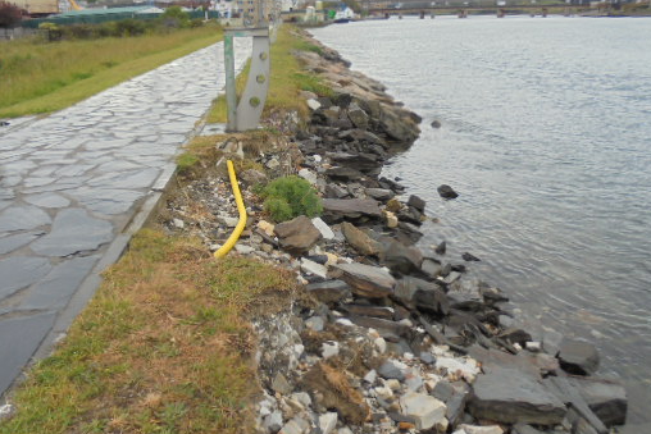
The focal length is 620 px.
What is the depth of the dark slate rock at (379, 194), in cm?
822.0
